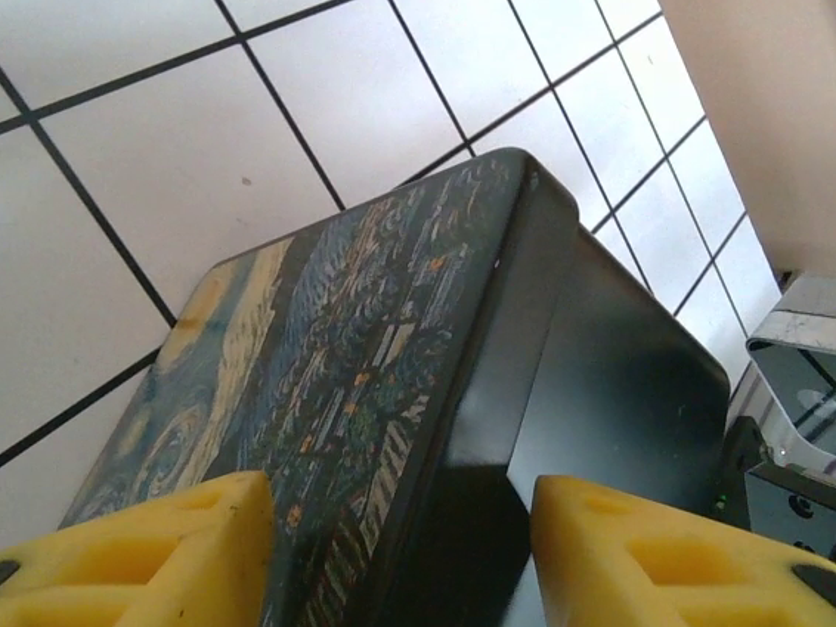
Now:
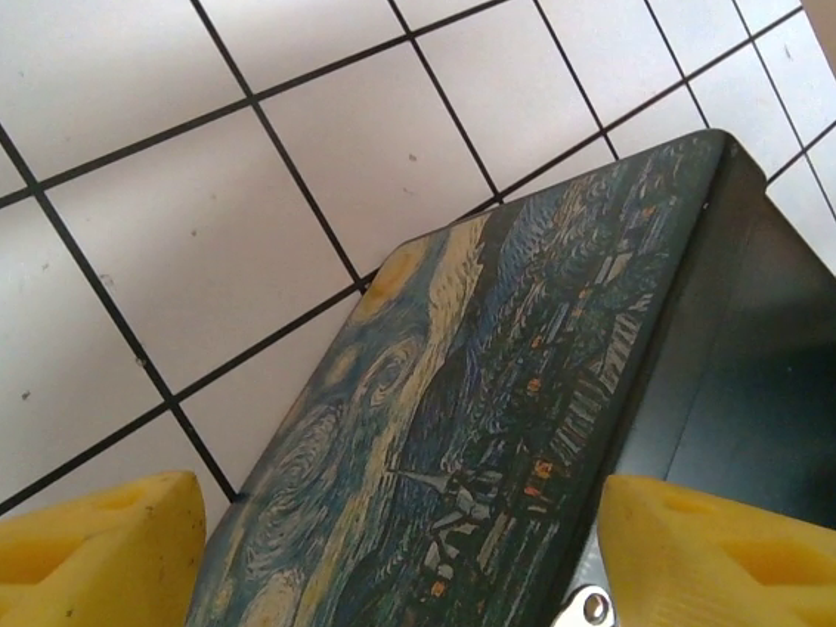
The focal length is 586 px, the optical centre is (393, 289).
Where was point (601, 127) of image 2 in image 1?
[465, 139]
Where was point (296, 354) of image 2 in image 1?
[99, 431]
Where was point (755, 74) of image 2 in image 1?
[619, 80]
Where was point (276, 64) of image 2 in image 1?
[60, 70]
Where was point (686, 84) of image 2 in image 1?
[552, 91]
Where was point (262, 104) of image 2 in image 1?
[43, 122]
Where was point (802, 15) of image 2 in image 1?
[662, 20]
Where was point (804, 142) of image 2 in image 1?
[666, 148]
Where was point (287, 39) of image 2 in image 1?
[76, 40]
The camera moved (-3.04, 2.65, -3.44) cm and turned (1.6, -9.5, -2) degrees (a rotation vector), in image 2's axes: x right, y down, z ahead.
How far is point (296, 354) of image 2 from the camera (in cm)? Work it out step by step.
In image 1: (99, 431)
Lens distortion: small
Without the rotation = (99, 431) rotated by (-1.6, 9.5, 2) degrees = (206, 430)
Shift in x = 206 - 296 = -90 px
Pixels from centre = 206 - 393 = -187 px
Depth = (focal length * move right - pixels from centre * move ahead) / shift = (586 * (-3.04) - (-187) * (-3.44)) / (-90) = (-1781.44 - 643.28) / (-90) = -2424.72 / (-90) = 26.9 cm
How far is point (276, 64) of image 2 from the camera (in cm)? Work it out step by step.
In image 1: (60, 70)
Lens distortion: small
Without the rotation = (60, 70) rotated by (-1.6, 9.5, 2) degrees = (188, 95)
Shift in x = 188 - 276 = -88 px
Pixels from centre = 188 - 393 = -205 px
Depth = (focal length * move right - pixels from centre * move ahead) / shift = (586 * (-3.04) - (-205) * (-3.44)) / (-88) = (-1781.44 - 705.2) / (-88) = -2486.64 / (-88) = 28.3 cm
